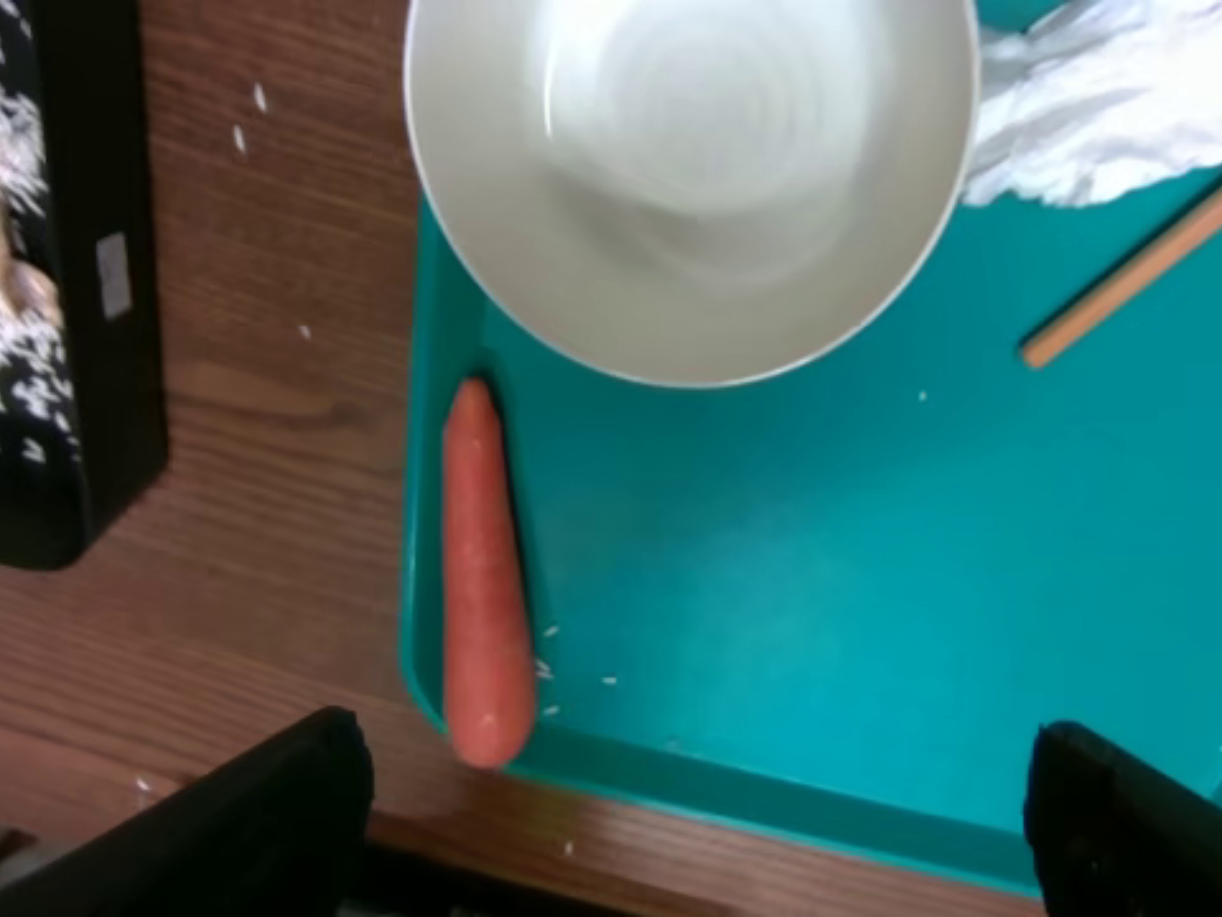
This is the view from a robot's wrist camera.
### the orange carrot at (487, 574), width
2.4 centimetres, roughly.

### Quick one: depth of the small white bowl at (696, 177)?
21.5 centimetres or so.

